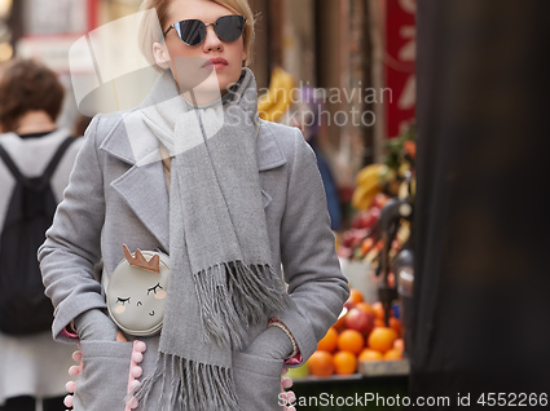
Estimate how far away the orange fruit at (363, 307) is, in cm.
913.3
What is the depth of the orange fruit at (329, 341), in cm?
877.3
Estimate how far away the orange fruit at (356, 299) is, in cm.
925.8
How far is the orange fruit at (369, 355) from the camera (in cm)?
863.3
